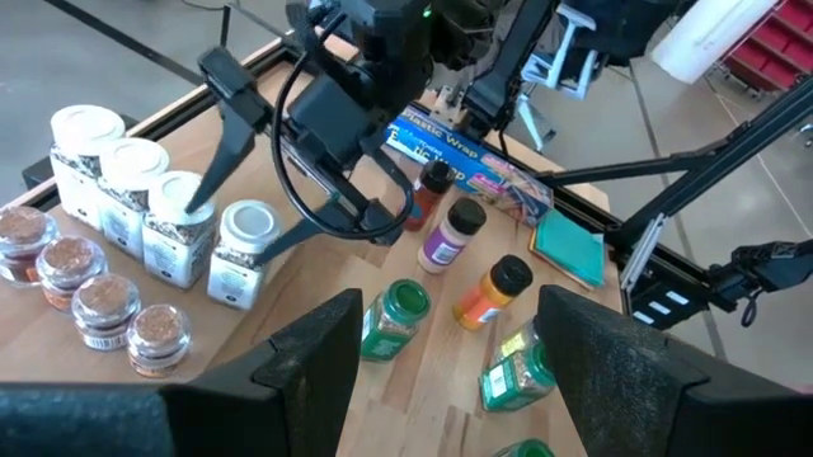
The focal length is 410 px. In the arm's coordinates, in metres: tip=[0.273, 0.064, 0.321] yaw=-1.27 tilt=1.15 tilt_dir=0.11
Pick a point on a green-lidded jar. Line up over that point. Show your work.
Green-lidded jar: pixel (399, 309)
Where the gripper would land: below the picture
Offset right in the picture ≈ 0.071 m
Offset up in the picture ≈ 0.149 m
Picture right, in the arm's axes = (cos(yaw), sin(yaw)) = (cos(-1.27), sin(-1.27)) = (0.296, -0.955)
Picture up, in the arm's axes = (-sin(yaw), cos(yaw)) = (0.955, 0.296)
Move = offset right * picture right + offset up * picture up = 0.071 * (0.296, -0.955) + 0.149 * (0.955, 0.296) = (0.163, -0.024) m
Goal = tip + move = (0.273, 0.064) + (0.163, -0.024) = (0.436, 0.040) m
Length of the move = sqrt(0.163^2 + (-0.024)^2) = 0.165 m
Already lined up (within 0.02 m)? 0.165 >= 0.02, so no
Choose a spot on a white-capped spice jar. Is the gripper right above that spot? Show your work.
White-capped spice jar: pixel (249, 220)
Where the gripper would land: below the picture
Offset right in the picture ≈ -0.073 m
Offset up in the picture ≈ 0.165 m
Picture right, in the arm's axes = (cos(yaw), sin(yaw)) = (cos(-1.27), sin(-1.27)) = (0.296, -0.955)
Picture up, in the arm's axes = (-sin(yaw), cos(yaw)) = (0.955, 0.296)
Move = offset right * picture right + offset up * picture up = -0.073 * (0.296, -0.955) + 0.165 * (0.955, 0.296) = (0.136, 0.119) m
Goal = tip + move = (0.273, 0.064) + (0.136, 0.119) = (0.409, 0.183) m
Length of the move = sqrt(0.136^2 + 0.119^2) = 0.181 m
Lined up (within 0.02 m)? 0.181 >= 0.02, so no
